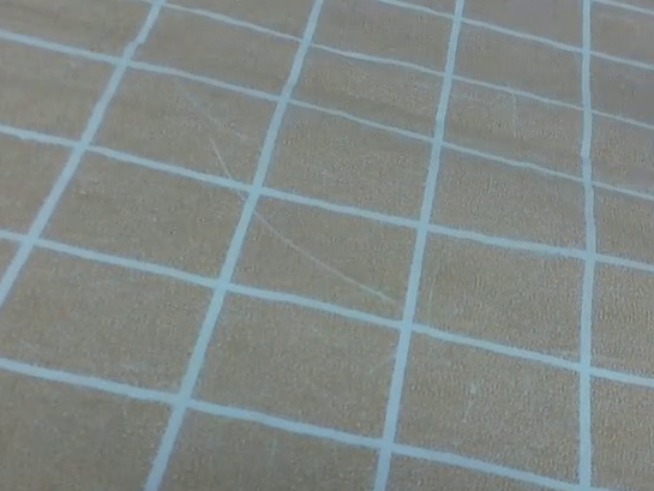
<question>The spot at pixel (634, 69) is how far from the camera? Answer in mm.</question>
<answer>Approx. 389 mm</answer>
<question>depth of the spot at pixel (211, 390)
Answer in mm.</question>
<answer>Approx. 249 mm</answer>
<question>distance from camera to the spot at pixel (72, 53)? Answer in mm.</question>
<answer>Approx. 332 mm</answer>
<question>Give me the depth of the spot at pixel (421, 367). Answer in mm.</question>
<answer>Approx. 265 mm</answer>
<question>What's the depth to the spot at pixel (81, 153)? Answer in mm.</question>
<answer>Approx. 300 mm</answer>
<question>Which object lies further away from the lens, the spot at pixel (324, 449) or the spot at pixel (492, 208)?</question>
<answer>The spot at pixel (492, 208)</answer>
